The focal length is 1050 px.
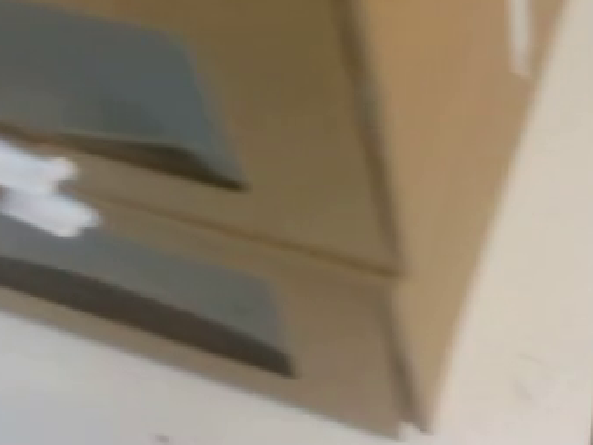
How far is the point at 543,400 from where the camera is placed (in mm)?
472

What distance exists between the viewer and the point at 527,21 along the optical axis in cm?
46.5

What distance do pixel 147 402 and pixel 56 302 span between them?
2.55 inches

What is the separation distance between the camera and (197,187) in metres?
0.35

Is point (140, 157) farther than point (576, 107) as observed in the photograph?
No

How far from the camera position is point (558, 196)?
0.53 meters

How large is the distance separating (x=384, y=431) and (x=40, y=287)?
0.17m

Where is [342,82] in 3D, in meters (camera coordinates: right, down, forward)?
(0.012, -0.036, 0.270)

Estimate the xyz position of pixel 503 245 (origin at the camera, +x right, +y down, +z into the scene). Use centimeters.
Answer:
(10.1, 1.1, 51.7)

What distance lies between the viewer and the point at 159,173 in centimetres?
35.2

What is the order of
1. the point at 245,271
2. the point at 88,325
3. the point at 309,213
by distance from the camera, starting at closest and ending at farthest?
the point at 309,213 → the point at 245,271 → the point at 88,325

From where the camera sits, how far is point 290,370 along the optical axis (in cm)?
45.9

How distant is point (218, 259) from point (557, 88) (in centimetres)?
25.4

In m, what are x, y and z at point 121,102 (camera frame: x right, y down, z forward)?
(-0.055, -0.038, 0.328)

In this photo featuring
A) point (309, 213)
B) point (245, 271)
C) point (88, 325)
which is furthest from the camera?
point (88, 325)

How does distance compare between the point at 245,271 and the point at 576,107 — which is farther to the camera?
the point at 576,107

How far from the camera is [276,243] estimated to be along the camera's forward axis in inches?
14.29

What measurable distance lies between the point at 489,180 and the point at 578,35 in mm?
150

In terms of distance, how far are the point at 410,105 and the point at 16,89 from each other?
13.4 centimetres

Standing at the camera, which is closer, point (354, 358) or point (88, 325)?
point (354, 358)

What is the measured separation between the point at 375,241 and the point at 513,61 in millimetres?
161

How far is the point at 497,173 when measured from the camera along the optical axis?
497 millimetres

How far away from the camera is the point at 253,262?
0.38 m
